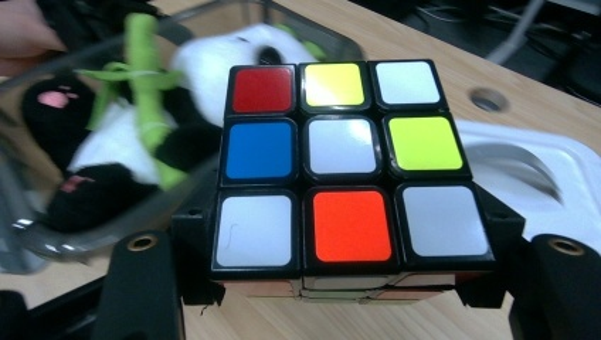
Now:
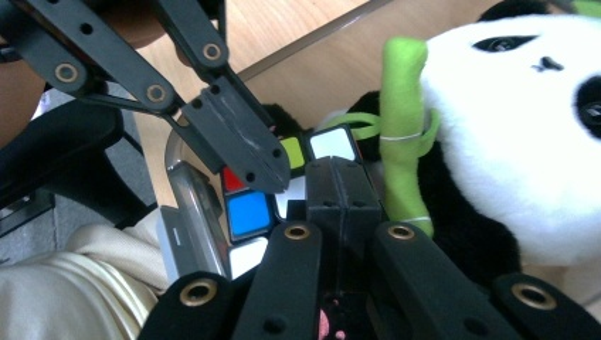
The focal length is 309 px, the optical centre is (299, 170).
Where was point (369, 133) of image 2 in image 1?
[128, 77]
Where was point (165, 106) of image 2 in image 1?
moved
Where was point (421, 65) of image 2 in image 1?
[150, 28]
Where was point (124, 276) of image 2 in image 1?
out of view
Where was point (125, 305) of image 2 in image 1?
out of view
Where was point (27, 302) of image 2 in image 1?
out of view
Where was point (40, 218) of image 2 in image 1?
out of view
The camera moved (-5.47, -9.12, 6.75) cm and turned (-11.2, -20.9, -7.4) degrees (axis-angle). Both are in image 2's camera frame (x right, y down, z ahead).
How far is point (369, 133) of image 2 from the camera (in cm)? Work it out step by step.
Match in image 1: (128, 77)
Lens distortion: small
Without the rotation = (128, 77) rotated by (11.2, 20.9, 7.4) degrees = (263, 7)
Parallax in y = 7 - 133 = -126 px
Pixels from centre = 7 - 170 = -163 px
Depth = (focal length * move down - pixels from centre * move ahead) / parallax = (309 * (-9.12) - (-163) * 6.75) / (-126) = (-2818.08 - (-1100.25)) / (-126) = -1717.83 / (-126) = 13.6 cm
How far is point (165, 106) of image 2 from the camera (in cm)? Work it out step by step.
Match in image 1: it moved, so can't triangulate
Depth by eye ≈ 9.0 cm
